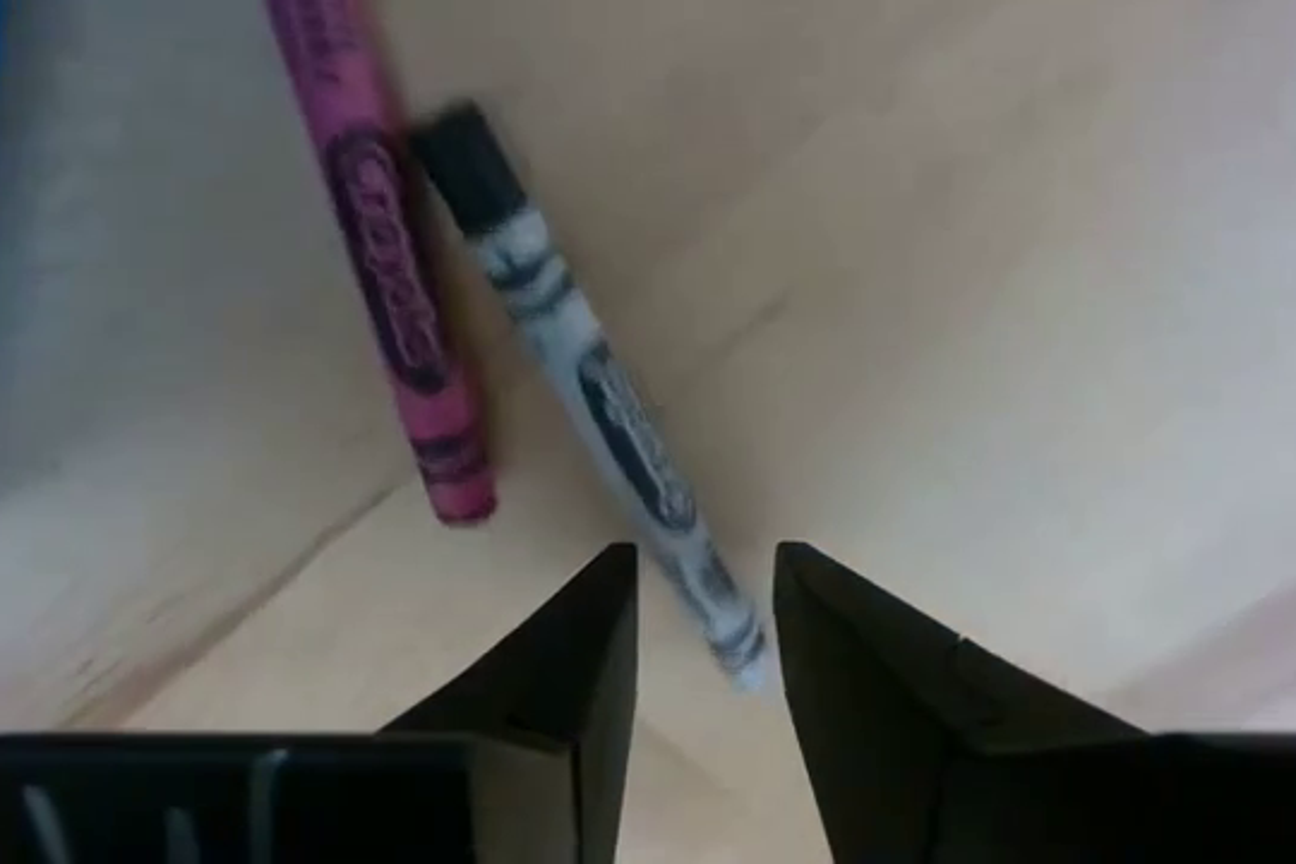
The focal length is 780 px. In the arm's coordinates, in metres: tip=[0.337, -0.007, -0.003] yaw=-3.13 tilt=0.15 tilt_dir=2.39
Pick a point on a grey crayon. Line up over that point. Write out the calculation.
Grey crayon: at (596, 411)
Spot straight below the gripper: (718, 566)
Error right in the image ≈ -0.017 m
Error up in the image ≈ 0.025 m
Image right, in the arm's axes = (cos(yaw), sin(yaw)) = (cos(-3.13), sin(-3.13)) = (-1.000, -0.012)
Image up, in the arm's axes = (-sin(yaw), cos(yaw)) = (0.012, -1.000)
Move = error right × image right + error up × image up = -0.017 × (-1.000, -0.012) + 0.025 × (0.012, -1.000) = (0.017, -0.025) m
Goal = tip + move = (0.337, -0.007) + (0.017, -0.025) = (0.354, -0.032) m
Distance to move = √(0.017² + (-0.025)²) = 0.030 m
Lined up before the move (within 0.02 m)? 0.030 ≥ 0.02, so no
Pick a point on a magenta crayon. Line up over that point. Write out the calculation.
Magenta crayon: at (380, 265)
Spot straight below the gripper: (718, 566)
Error right in the image ≈ -0.039 m
Error up in the image ≈ 0.044 m
Image right, in the arm's axes = (cos(yaw), sin(yaw)) = (cos(-3.13), sin(-3.13)) = (-1.000, -0.012)
Image up, in the arm's axes = (-sin(yaw), cos(yaw)) = (0.012, -1.000)
Move = error right × image right + error up × image up = -0.039 × (-1.000, -0.012) + 0.044 × (0.012, -1.000) = (0.040, -0.044) m
Goal = tip + move = (0.337, -0.007) + (0.040, -0.044) = (0.377, -0.051) m
Distance to move = √(0.040² + (-0.044)²) = 0.059 m
Lined up before the move (within 0.02 m)? 0.059 ≥ 0.02, so no
